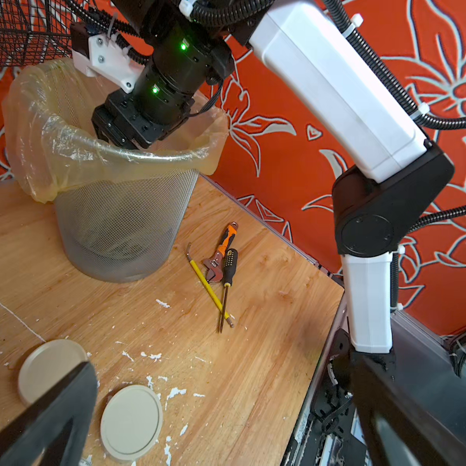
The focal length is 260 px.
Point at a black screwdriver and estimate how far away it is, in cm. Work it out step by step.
Pixel: (232, 254)
Endpoints: (224, 319), (231, 248)
Size in pixels = √((231 - 224)² + (319 - 248)²) = 71 px
True size ≈ 15.5 cm
Depth = focal length · true size / size in pixels = 260 · 15.5 / 71 = 56.8 cm
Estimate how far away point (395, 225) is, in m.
0.29
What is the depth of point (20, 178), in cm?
34.3
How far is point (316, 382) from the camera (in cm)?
49.3
